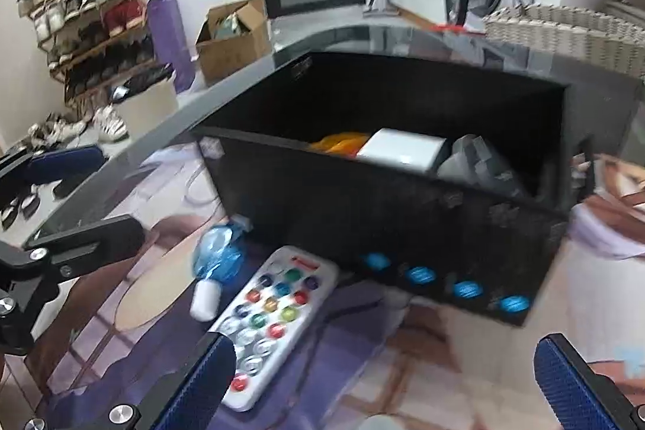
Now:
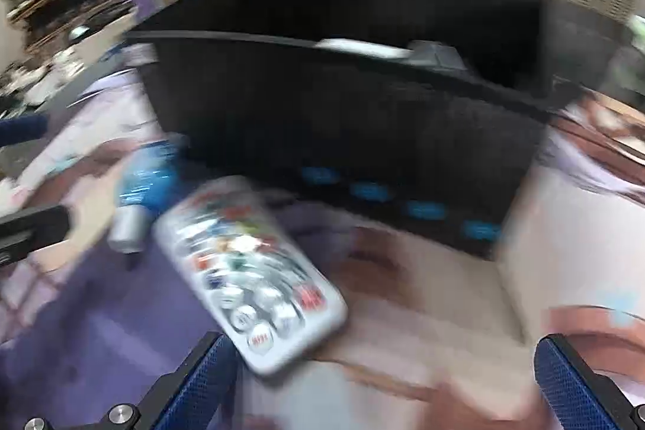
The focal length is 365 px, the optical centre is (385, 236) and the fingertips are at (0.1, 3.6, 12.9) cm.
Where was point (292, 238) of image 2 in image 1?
[351, 312]
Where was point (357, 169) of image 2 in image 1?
[404, 256]
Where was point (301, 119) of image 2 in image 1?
[358, 216]
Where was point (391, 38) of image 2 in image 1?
[426, 129]
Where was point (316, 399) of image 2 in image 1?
out of view
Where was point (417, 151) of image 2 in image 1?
[457, 243]
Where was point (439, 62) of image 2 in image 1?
[471, 157]
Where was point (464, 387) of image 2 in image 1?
out of view
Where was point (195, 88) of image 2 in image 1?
[255, 181]
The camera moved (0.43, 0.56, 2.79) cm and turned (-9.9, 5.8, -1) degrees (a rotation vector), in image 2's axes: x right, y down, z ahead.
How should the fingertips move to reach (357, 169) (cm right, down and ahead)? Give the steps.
Same point in image 1: (404, 256)
Lens distortion: small
Corrected for the turn = (404, 256) rotated by (9.9, -5.8, 1) degrees = (367, 193)
Disparity in y = 193 - 169 = 24 px
Pixels from centre = 193 - 236 = -43 px
Depth = (focal length × move down - pixels from centre × move ahead) / disparity = (365 × 0.56 - (-43) × 2.79) / 24 = (204.4 - (-119.97)) / 24 = 324.37 / 24 = 13.5 cm
Right of the camera = (x - centre x) × depth / focal length = (357 - 385) × 13.5 / 365 = -1.0 cm
Down from the camera = (y - centre y) × depth / focal length = (169 - 236) × 13.5 / 365 = -2.5 cm
From the fingertips = (right, down, depth) - fingertips = (-1.0, -2.5, 13.5) - (0.1, 3.6, 12.9) = (-1.1, -6.1, 0.6) cm
Is that point where the fingertips would close? no
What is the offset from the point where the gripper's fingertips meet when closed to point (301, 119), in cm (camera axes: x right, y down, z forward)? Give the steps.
Same point in image 1: (358, 216)
Lens distortion: too large to triangulate
Depth by eye ≈ 11.9 cm
Right of the camera ≈ -2.9 cm
Down from the camera ≈ -4.0 cm
From the fingertips = (right, down, depth) - fingertips = (-2.9, -4.0, 11.9) - (0.1, 3.6, 12.9) = (-3.0, -7.6, -1.0) cm
Is that point where the fingertips would close? no
